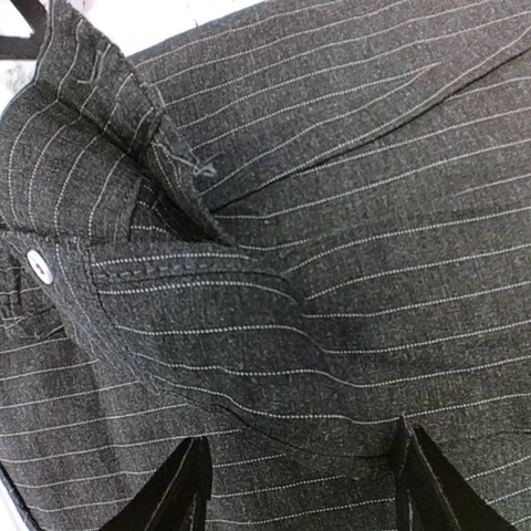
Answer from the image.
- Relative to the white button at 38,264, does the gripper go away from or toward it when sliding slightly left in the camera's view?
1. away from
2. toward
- 2. toward
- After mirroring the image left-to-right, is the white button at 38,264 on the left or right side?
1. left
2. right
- 2. right
